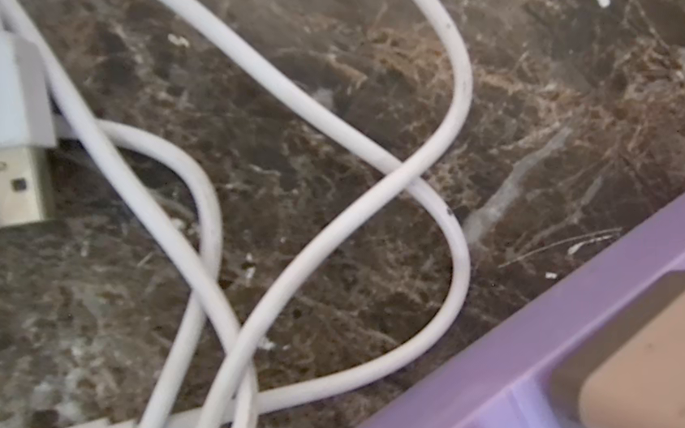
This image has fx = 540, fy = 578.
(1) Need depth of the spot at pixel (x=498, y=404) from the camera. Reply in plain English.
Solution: The spot at pixel (x=498, y=404) lies at roughly 9.9 cm from the camera.
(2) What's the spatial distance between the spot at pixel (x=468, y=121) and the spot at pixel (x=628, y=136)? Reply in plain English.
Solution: The spot at pixel (x=468, y=121) and the spot at pixel (x=628, y=136) are 4.8 cm apart.
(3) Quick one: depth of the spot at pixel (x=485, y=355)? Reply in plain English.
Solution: Judging by eye, the spot at pixel (x=485, y=355) is 11.8 cm from the camera.
